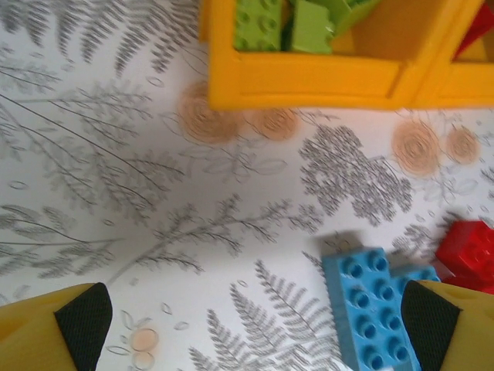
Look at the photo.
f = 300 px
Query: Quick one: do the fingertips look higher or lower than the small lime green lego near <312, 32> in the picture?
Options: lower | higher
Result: lower
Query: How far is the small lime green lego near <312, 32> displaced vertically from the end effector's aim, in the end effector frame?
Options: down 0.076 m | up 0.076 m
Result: up 0.076 m
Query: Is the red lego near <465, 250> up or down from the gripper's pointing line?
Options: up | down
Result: down
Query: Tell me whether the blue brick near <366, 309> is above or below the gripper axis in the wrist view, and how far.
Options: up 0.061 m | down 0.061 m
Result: down 0.061 m
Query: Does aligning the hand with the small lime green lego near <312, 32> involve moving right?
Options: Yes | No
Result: Yes
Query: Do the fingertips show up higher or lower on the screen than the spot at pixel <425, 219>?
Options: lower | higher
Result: lower
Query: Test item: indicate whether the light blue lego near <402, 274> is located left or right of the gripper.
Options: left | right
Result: right
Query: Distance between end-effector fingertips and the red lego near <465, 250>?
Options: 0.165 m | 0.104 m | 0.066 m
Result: 0.165 m
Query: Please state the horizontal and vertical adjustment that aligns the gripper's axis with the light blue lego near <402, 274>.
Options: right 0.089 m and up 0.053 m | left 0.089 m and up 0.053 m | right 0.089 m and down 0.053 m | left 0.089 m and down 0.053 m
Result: right 0.089 m and down 0.053 m
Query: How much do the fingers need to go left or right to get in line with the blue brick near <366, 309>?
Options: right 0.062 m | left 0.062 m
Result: right 0.062 m
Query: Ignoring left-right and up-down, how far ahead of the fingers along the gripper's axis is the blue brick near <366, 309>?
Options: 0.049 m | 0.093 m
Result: 0.049 m
